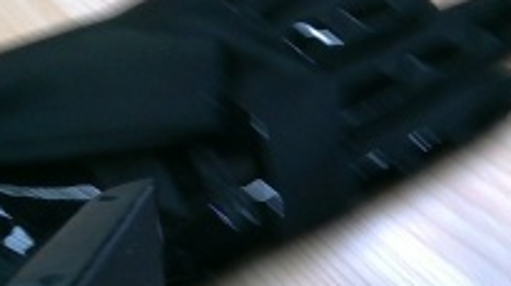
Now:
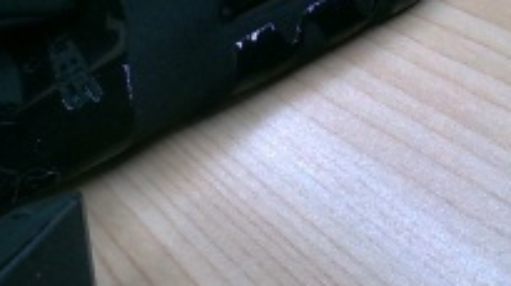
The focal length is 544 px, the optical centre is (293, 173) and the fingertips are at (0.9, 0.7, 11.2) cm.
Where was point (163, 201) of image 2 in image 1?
out of view
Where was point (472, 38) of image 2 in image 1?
out of view
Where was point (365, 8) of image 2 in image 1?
[454, 137]
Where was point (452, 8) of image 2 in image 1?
out of view
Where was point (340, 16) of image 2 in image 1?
[434, 142]
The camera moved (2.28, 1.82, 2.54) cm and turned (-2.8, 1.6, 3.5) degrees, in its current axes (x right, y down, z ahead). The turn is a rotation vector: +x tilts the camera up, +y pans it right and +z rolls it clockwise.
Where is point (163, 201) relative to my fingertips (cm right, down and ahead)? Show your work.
Match in image 1: out of view, so can't triangulate
Estimated depth ≈ 10.9 cm
Right of the camera = (x − centre x) × depth ÷ focal length = (163 − 293) × 10.9 ÷ 544 = -2.6 cm
Down from the camera = (y − centre y) × depth ÷ focal length = (201 − 173) × 10.9 ÷ 544 = 0.6 cm
From the fingertips = (right, down, depth) − fingertips = (-2.6, 0.6, 10.9) − (0.9, 0.7, 11.2) = (-3.5, -0.1, -0.3) cm
Between the fingers? maybe
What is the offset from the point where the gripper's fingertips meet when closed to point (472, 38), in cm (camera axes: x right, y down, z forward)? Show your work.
Match in image 1: out of view, so can't triangulate
Estimated depth ≈ 12.8 cm
Right of the camera = (x − centre x) × depth ÷ focal length = (472 − 293) × 12.8 ÷ 544 = 4.2 cm
Down from the camera = (y − centre y) × depth ÷ focal length = (38 − 173) × 12.8 ÷ 544 = -3.2 cm
From the fingertips = (right, down, depth) − fingertips = (4.2, -3.2, 12.8) − (0.9, 0.7, 11.2) = (3.3, -3.9, 1.6) cm
Between the fingers? no
